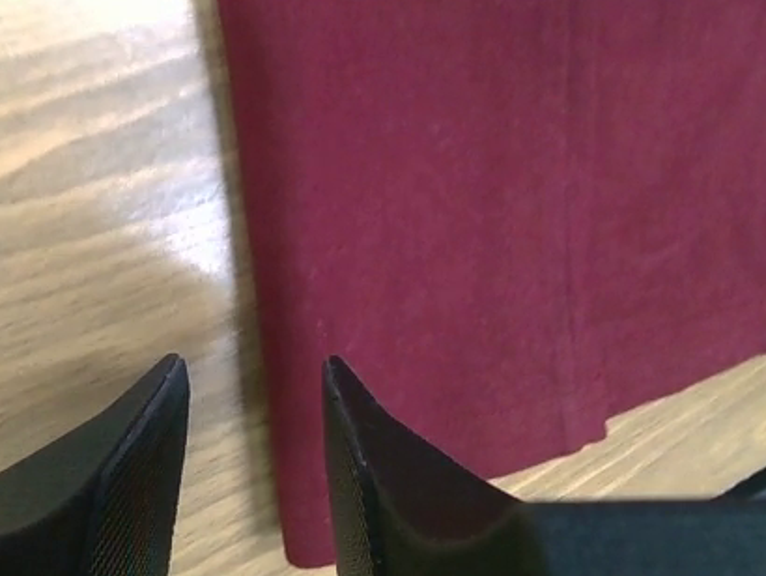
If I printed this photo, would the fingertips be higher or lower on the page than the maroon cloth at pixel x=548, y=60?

The fingertips are lower in the photo.

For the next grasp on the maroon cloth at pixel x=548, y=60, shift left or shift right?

Right.

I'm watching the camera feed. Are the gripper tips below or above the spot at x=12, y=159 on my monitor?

In the image, the gripper tips are below the spot at x=12, y=159.

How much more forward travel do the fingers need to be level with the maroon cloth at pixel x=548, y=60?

8.5 centimeters along the approach axis.

